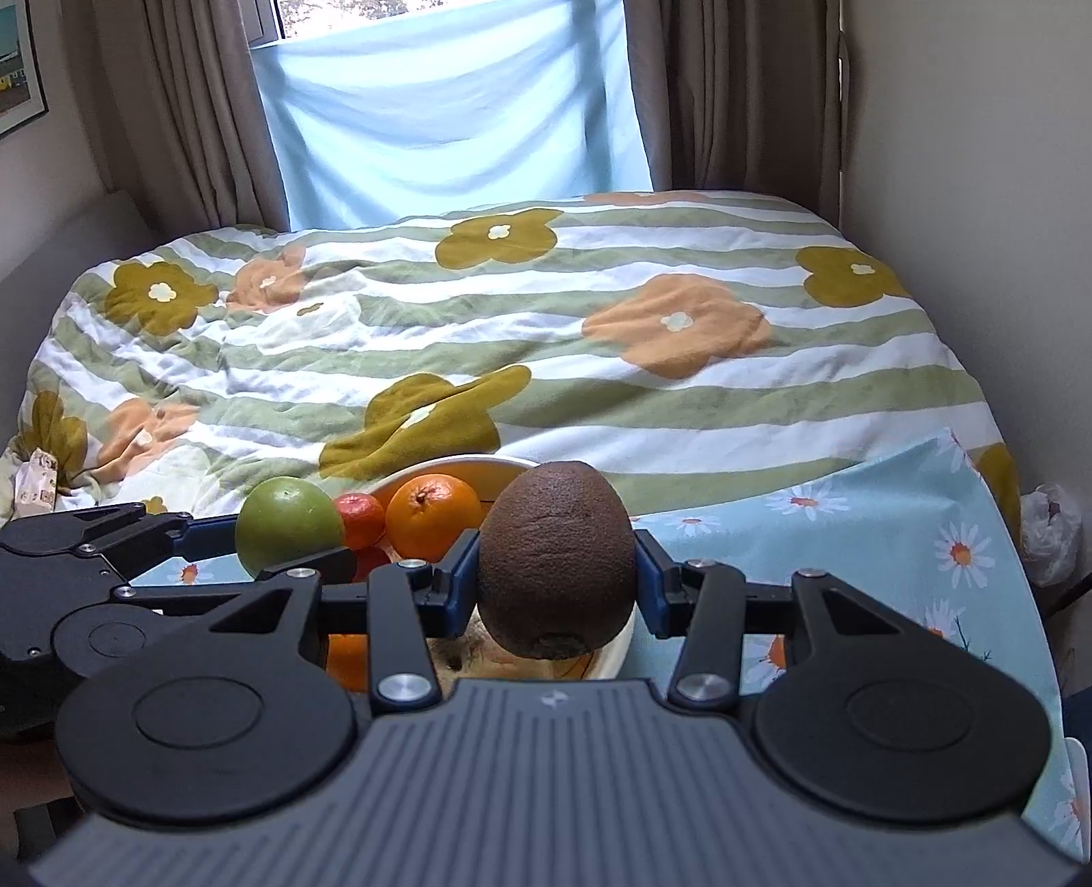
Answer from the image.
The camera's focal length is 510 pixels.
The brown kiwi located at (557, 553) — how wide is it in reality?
Probably around 39 millimeters.
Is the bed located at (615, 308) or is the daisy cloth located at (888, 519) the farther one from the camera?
Farther: the bed
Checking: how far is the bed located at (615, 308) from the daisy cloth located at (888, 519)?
598 millimeters
